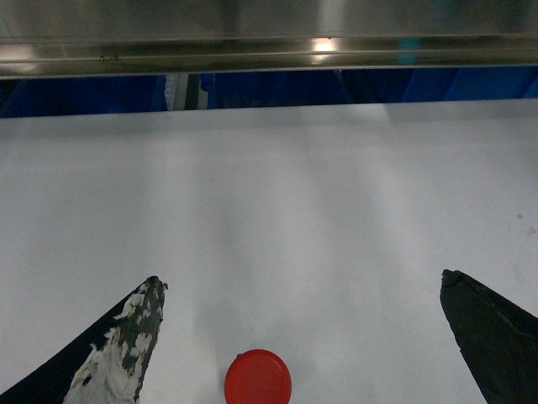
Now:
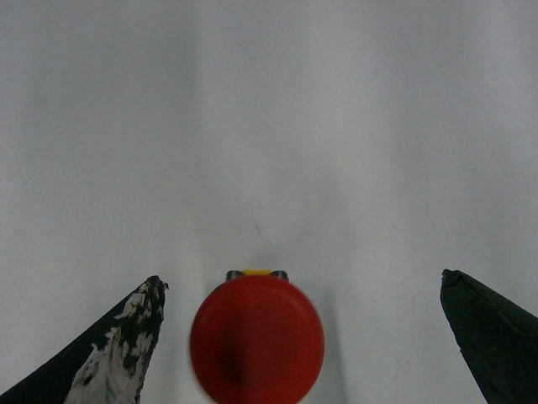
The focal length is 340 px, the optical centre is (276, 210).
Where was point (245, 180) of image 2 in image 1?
[250, 300]
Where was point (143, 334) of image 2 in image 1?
on the gripper
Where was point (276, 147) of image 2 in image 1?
[268, 277]
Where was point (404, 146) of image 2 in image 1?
[348, 272]
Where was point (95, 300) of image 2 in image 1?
[152, 389]
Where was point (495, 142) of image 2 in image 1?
[404, 266]
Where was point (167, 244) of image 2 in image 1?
[201, 346]
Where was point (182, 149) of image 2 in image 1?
[208, 281]
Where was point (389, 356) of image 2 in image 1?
out of view
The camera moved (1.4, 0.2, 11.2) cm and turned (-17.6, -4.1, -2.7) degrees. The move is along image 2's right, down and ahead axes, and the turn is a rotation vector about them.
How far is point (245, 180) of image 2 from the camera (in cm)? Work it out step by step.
Same point in image 1: (250, 300)
Lens distortion: small
Corrected for the turn = (250, 300) rotated by (17.6, 4.1, 2.7) degrees = (273, 193)
Disparity in x = 273 - 245 = 28 px
Pixels from centre = 273 - 276 = -3 px
Depth = (focal length × move right - pixels from centre × move ahead) / disparity = (340 × 1.4 - (-3) × 11.2) / 28 = (476 - (-33.6)) / 28 = 509.6 / 28 = 18.2 cm
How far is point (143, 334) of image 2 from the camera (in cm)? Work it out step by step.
Same point in image 1: it moves with the camera, so can't triangulate
Depth by eye ≈ 8.4 cm
